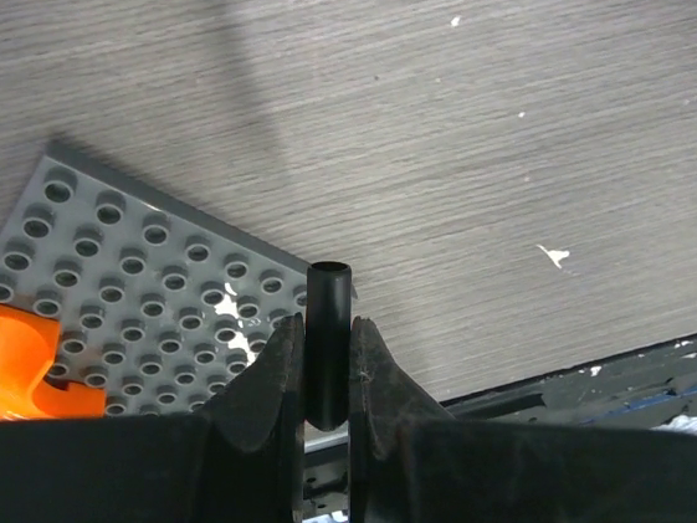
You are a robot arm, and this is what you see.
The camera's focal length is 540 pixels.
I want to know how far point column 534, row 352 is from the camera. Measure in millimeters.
300
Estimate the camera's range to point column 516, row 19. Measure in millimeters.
167
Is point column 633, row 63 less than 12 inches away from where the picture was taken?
Yes.
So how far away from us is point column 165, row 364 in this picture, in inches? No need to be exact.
9
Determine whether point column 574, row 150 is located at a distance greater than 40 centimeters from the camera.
No.
